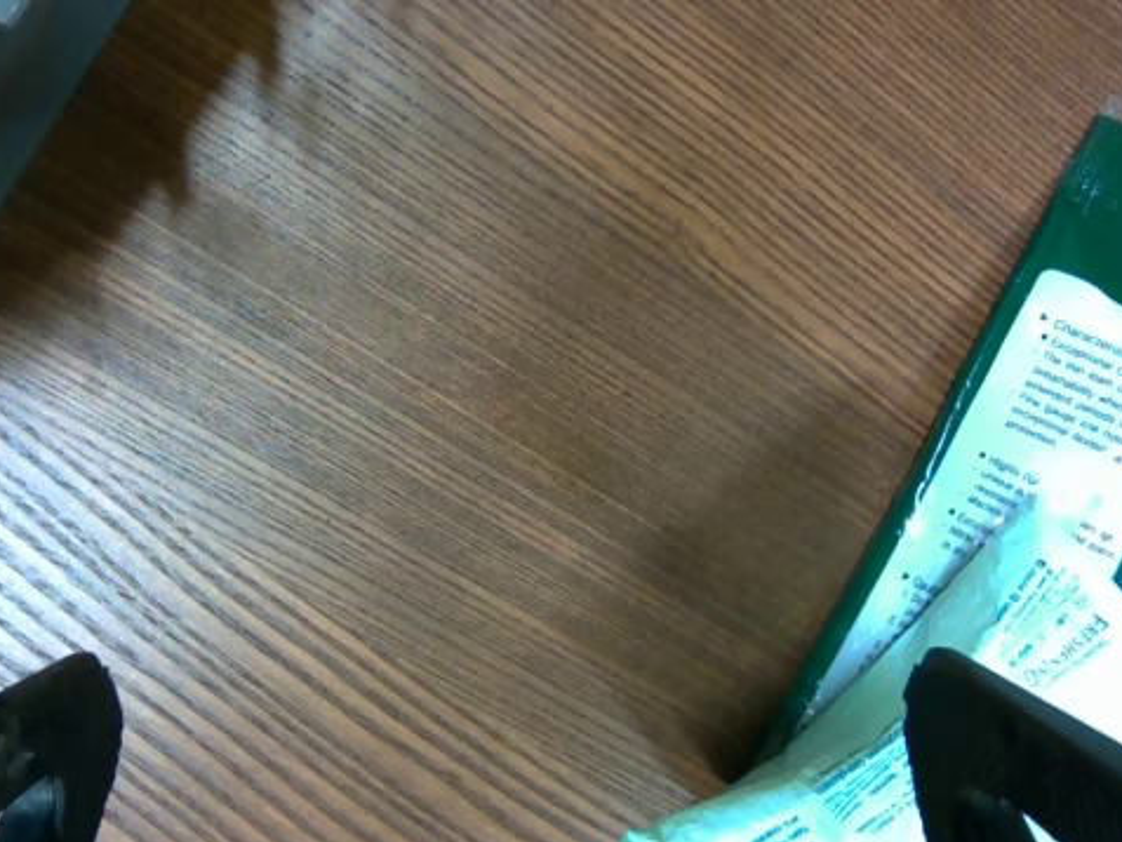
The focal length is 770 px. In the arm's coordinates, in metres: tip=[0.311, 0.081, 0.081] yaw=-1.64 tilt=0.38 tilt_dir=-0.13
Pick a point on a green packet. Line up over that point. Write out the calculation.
Green packet: pixel (1109, 377)
Going straight down, the gripper lands at: (505, 533)
Offset right in the image: about 0.140 m
Offset up in the image: about 0.039 m
Image right, in the arm's axes = (cos(yaw), sin(yaw)) = (cos(-1.64), sin(-1.64)) = (-0.069, -0.998)
Image up, in the arm's axes = (-sin(yaw), cos(yaw)) = (0.998, -0.069)
Move = offset right * image right + offset up * image up = 0.140 * (-0.069, -0.998) + 0.039 * (0.998, -0.069) = (0.029, -0.142) m
New position = tip + move = (0.311, 0.081) + (0.029, -0.142) = (0.340, -0.061) m
Length of the move = sqrt(0.029^2 + (-0.142)^2) = 0.145 m
Already lined up (within 0.02 m)? 0.145 >= 0.02, so no
